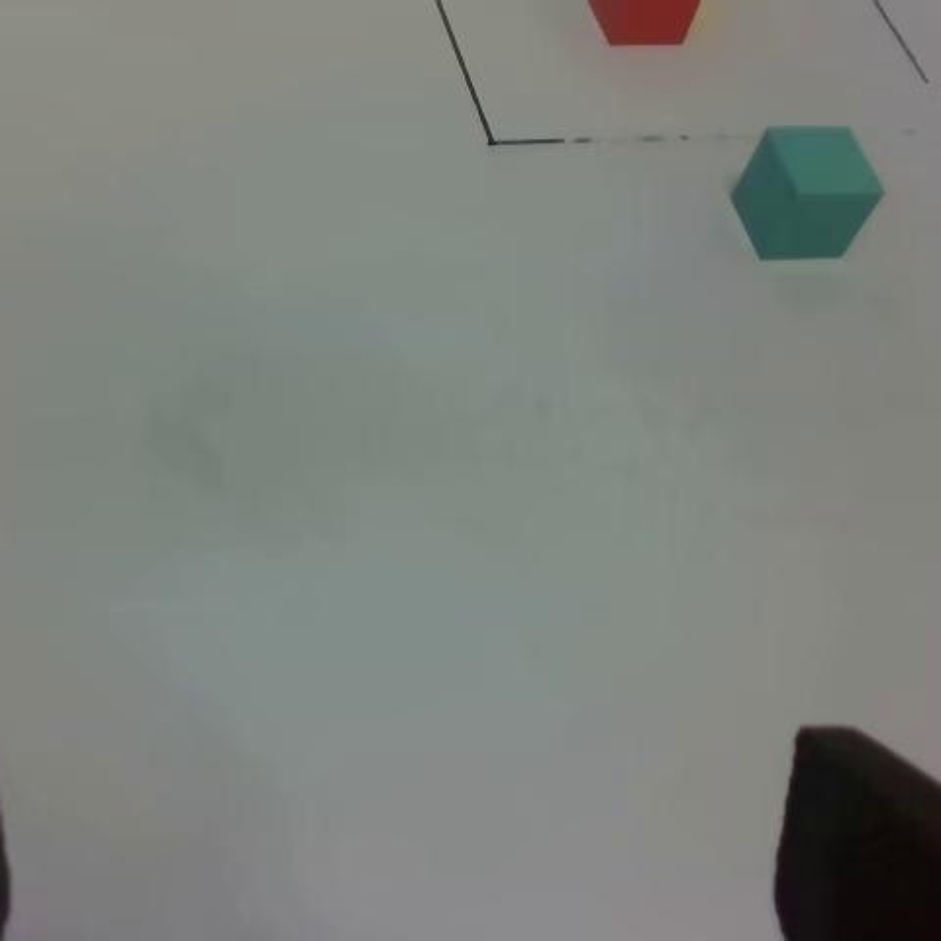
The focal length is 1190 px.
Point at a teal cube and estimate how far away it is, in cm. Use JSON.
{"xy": [806, 195], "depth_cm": 44.1}
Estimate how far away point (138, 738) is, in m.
0.327
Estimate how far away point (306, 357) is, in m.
0.413
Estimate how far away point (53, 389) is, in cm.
39.1
